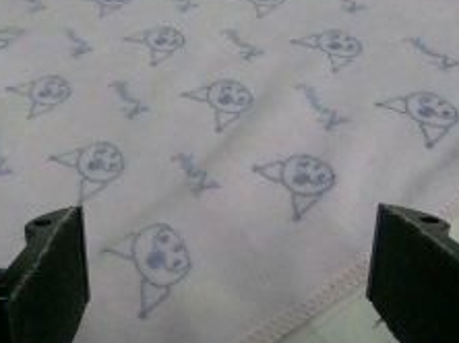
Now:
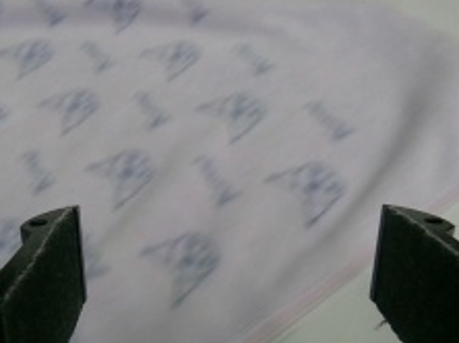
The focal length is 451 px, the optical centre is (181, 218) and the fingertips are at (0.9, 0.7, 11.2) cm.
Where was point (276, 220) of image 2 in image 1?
[392, 141]
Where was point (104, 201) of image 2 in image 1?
[204, 124]
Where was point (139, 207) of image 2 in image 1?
[243, 128]
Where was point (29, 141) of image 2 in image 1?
[117, 72]
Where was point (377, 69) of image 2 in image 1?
out of view
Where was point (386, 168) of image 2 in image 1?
out of view
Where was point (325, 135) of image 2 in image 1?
[431, 66]
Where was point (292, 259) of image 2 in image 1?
[416, 176]
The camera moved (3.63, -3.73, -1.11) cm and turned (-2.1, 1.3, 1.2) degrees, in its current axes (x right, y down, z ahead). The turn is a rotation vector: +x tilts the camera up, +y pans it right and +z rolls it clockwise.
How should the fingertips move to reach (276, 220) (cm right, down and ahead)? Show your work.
Match in image 1: (392, 141)
Lens distortion: small
Without the rotation = (392, 141) rotated by (2.1, -1.3, -1.2) degrees = (379, 120)
Parallax in x = 379 - 276 = 103 px
Pixels from centre = 379 - 181 = 198 px
Depth = (focal length * move right - pixels from centre * move ahead) / parallax = (451 * 3.63 - 198 * (-1.11)) / 103 = (1637.13 - (-219.78)) / 103 = 1856.91 / 103 = 18.0 cm
Right of the camera = (x - centre x) * depth / focal length = (276 - 181) * 18.0 / 451 = 3.8 cm
Down from the camera = (y - centre y) * depth / focal length = (220 - 218) * 18.0 / 451 = 0.1 cm
Offset = (right, down, depth) - fingertips = (3.8, 0.1, 18.0) - (0.9, 0.7, 11.2) = (2.9, -0.6, 6.8) cm
Between the fingers? no
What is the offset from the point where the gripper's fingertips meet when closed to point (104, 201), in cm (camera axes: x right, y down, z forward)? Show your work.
Match in image 1: (204, 124)
Lens distortion: small
Without the rotation = (204, 124) rotated by (2.1, -1.3, -1.2) degrees = (192, 106)
Parallax in y = 106 - 201 = -95 px
Pixels from centre = 106 - 218 = -112 px
Depth = (focal length * move down - pixels from centre * move ahead) / parallax = (451 * (-3.73) - (-112) * (-1.11)) / (-95) = (-1682.23 - 124.32) / (-95) = -1806.55 / (-95) = 19.0 cm
Right of the camera = (x - centre x) * depth / focal length = (104 - 181) * 19.0 / 451 = -3.2 cm
Down from the camera = (y - centre y) * depth / focal length = (201 - 218) * 19.0 / 451 = -0.7 cm
Offset = (right, down, depth) - fingertips = (-3.2, -0.7, 19.0) - (0.9, 0.7, 11.2) = (-4.1, -1.4, 7.8) cm
Between the fingers? no
